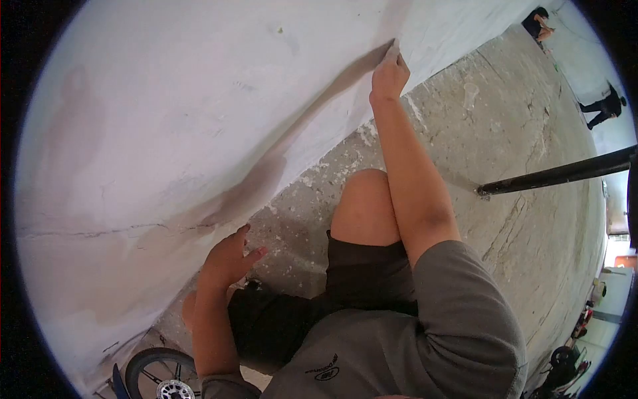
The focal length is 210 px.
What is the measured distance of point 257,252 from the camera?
1.207 ft

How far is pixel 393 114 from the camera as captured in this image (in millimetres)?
294

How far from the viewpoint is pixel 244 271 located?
0.343 m

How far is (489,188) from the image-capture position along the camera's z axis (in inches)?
27.15

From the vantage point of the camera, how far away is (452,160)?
794mm

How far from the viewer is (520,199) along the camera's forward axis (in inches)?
30.87

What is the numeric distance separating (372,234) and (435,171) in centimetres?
14.1

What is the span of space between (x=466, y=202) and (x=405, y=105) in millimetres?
513

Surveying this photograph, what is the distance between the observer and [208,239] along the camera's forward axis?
50.0cm

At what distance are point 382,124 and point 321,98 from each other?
12.4cm

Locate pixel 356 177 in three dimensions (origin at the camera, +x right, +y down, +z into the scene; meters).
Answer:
(0.045, -0.043, 0.343)

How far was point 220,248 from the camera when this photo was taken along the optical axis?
0.335 metres

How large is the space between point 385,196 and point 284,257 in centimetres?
51.9

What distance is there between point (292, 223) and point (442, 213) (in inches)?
22.08

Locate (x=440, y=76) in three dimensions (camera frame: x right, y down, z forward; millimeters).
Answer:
(574, -653, 798)

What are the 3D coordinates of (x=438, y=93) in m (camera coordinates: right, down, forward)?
(0.542, -0.540, 0.811)

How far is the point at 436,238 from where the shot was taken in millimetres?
257

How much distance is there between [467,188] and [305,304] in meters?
0.822
